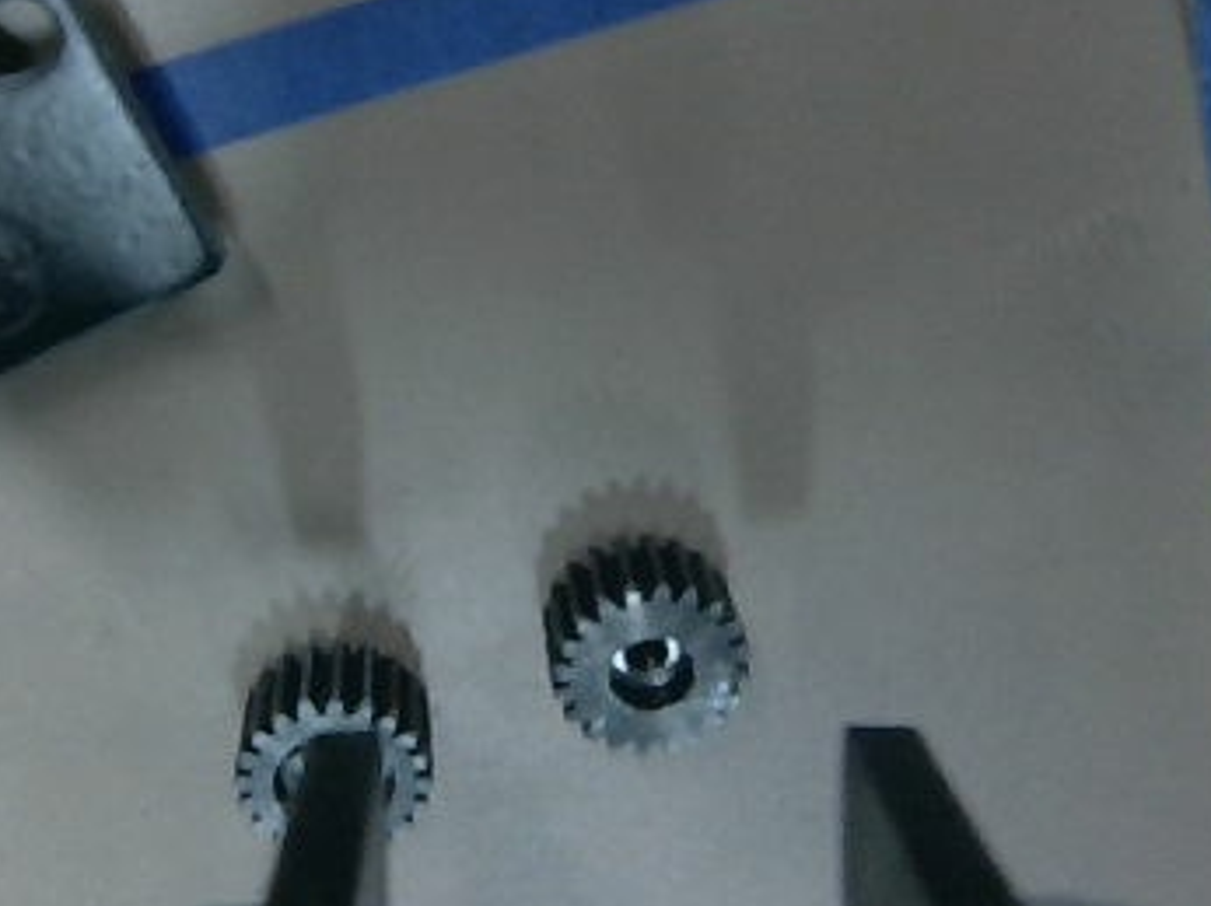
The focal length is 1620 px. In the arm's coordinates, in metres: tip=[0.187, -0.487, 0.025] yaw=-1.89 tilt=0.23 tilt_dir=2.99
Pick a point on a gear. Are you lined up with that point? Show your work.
Gear: pixel (642, 627)
Spot straight below the gripper: (589, 693)
Error right in the picture ≈ 0.006 m
Error up in the picture ≈ 0.008 m
Picture right, in the arm's axes = (cos(yaw), sin(yaw)) = (cos(-1.89), sin(-1.89)) = (-0.314, -0.949)
Picture up, in the arm's axes = (-sin(yaw), cos(yaw)) = (0.949, -0.314)
Move = error right * picture right + error up * picture up = 0.006 * (-0.314, -0.949) + 0.008 * (0.949, -0.314) = (0.006, -0.008) m
New position = tip + move = (0.187, -0.487) + (0.006, -0.008) = (0.193, -0.495) m
Distance to move = sqrt(0.006^2 + (-0.008)^2) = 0.010 m
Lined up (within 0.02 m)? 0.010 < 0.02, so yes
